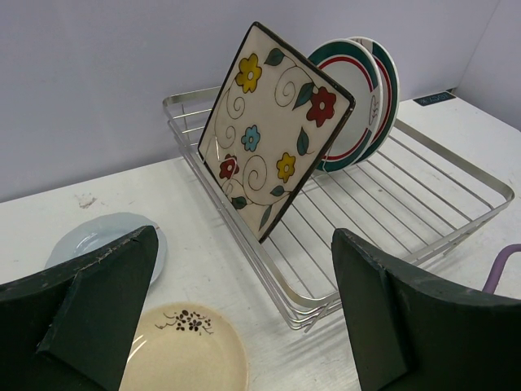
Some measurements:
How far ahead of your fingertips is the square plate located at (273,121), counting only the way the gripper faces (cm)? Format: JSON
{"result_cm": 23.8}
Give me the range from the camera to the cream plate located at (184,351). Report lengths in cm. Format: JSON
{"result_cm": 34.0}
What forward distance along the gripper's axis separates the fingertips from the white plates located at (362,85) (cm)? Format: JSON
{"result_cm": 32.6}
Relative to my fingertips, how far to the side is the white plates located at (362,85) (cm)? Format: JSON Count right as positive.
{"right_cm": 15.5}
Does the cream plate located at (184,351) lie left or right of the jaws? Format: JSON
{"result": "left"}
